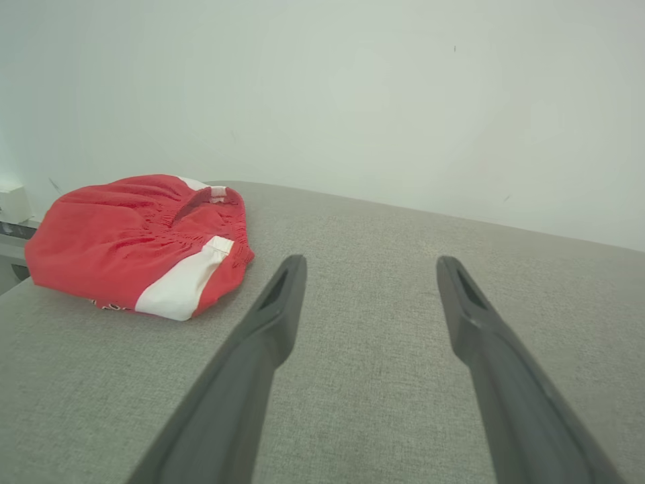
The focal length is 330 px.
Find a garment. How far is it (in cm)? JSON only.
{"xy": [139, 247], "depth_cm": 25.2}
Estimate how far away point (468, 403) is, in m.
0.221
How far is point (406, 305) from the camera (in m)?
0.291
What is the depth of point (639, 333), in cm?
30.1
